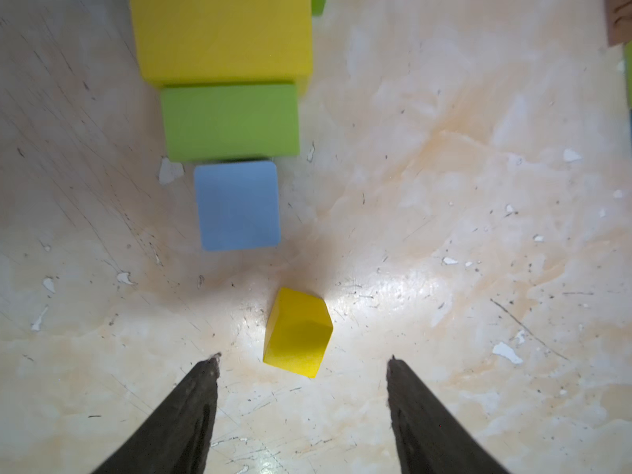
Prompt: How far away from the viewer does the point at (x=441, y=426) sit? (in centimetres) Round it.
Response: I'd say 7 centimetres.

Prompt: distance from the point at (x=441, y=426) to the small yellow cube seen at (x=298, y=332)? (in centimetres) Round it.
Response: Looks like 6 centimetres.

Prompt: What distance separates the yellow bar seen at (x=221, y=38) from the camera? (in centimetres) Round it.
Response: Looks like 8 centimetres.

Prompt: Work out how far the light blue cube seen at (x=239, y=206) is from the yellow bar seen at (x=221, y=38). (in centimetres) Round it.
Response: Estimated: 5 centimetres.

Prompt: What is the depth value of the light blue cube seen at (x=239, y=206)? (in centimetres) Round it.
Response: That's 10 centimetres.

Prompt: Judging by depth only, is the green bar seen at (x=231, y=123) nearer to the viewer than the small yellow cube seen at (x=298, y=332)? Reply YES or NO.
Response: YES

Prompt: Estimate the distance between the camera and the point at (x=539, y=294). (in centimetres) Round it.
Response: Estimated at 16 centimetres.

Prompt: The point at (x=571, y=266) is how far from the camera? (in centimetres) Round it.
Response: Depth: 16 centimetres.

